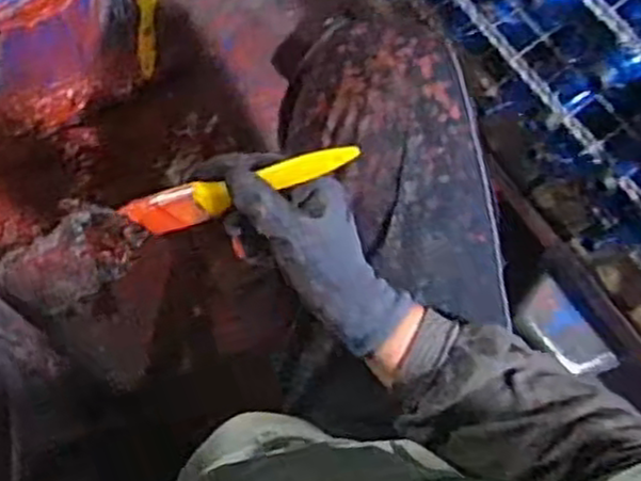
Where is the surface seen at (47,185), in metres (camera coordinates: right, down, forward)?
(-0.353, -0.070, 0.947)

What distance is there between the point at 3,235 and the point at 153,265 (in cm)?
19.4

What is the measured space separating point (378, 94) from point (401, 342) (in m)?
0.18

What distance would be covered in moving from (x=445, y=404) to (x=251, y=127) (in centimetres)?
55.0

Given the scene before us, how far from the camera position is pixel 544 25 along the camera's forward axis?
75.6 centimetres

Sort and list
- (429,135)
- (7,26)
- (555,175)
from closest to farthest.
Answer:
(429,135) < (7,26) < (555,175)

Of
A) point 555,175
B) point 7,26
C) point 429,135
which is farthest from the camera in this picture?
point 555,175

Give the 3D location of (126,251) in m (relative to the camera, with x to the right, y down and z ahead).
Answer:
(-0.243, 0.013, 0.934)

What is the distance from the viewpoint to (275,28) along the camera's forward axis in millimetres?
1053

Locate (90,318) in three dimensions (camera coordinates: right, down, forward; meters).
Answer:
(-0.291, 0.097, 0.943)

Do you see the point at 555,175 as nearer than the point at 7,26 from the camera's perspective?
No

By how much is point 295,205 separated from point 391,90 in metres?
0.12

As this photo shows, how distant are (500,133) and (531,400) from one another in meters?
0.45

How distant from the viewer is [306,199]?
535 mm

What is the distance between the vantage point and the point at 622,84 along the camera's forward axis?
0.72 meters

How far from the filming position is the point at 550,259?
96.9 centimetres

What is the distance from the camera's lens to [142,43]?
0.92 m

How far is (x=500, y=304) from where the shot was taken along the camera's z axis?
0.62m

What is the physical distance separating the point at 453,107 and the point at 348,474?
281mm

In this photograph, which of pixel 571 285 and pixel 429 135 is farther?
pixel 571 285

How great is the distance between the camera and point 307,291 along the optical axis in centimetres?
53.9

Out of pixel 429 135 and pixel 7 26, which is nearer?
pixel 429 135

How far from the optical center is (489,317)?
61.2cm
